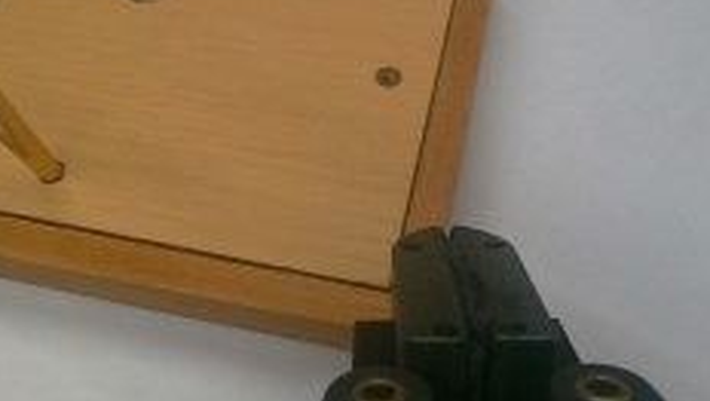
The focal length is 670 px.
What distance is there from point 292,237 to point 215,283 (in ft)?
0.062

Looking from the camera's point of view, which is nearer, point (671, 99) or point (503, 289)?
point (503, 289)

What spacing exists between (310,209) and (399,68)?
45mm

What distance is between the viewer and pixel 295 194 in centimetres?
15.3

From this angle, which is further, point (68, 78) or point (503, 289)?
point (68, 78)

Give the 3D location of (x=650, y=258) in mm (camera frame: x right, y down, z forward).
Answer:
(74, 15, 162)

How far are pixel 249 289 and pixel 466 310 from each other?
0.231ft

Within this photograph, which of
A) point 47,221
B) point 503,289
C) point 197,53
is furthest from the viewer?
point 197,53

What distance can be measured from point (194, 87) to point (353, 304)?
0.069 m

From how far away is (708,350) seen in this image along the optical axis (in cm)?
15.1

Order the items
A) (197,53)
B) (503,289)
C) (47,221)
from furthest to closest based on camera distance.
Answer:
1. (197,53)
2. (47,221)
3. (503,289)

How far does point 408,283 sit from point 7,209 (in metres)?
0.105

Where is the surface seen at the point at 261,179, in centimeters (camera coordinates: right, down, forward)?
(-2.1, -0.5, 15.4)

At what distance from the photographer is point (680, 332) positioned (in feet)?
0.503

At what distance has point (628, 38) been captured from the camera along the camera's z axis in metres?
0.194

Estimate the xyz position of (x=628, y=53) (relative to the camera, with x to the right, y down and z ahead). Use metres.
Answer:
(0.080, -0.043, 0.191)

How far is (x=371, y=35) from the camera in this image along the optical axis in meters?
0.174

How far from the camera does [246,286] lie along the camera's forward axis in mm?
143

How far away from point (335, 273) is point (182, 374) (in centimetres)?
4.3

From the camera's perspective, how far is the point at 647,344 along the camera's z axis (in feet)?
0.499

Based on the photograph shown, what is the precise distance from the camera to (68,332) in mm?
157

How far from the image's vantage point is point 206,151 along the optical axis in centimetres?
15.8

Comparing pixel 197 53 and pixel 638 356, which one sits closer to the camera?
pixel 638 356
